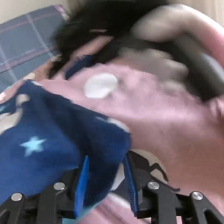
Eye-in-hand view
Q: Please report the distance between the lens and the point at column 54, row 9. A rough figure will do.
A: roughly 99 centimeters
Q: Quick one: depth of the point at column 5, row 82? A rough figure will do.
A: roughly 72 centimeters
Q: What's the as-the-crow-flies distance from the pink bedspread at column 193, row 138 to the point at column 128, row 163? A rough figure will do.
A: roughly 9 centimeters
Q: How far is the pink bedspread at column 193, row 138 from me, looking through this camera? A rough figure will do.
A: roughly 14 centimeters
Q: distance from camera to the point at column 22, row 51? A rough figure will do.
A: roughly 82 centimeters
